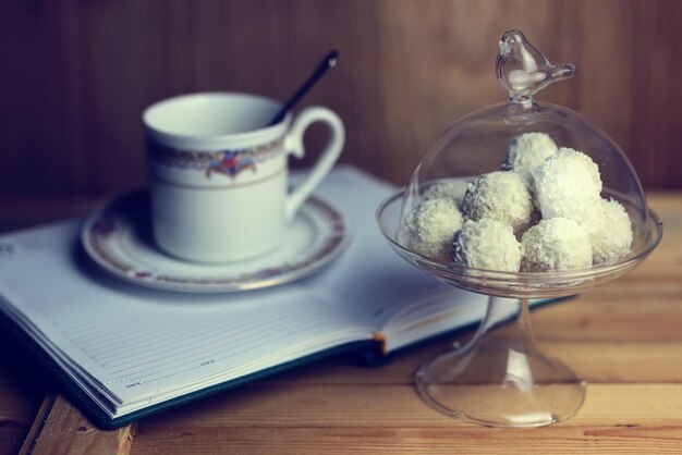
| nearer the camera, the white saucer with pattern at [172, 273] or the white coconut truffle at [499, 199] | the white coconut truffle |
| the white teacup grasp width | 112 mm |
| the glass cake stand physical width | 132 mm |
